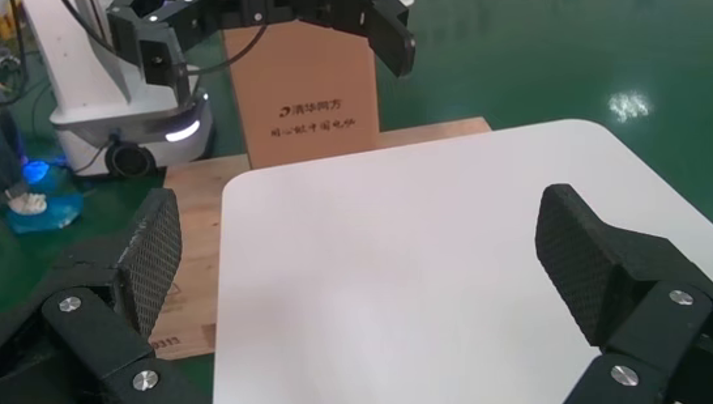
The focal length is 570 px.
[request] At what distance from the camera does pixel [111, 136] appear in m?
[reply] 2.10
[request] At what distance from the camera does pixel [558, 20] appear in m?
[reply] 2.73
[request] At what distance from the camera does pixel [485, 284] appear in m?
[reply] 0.62
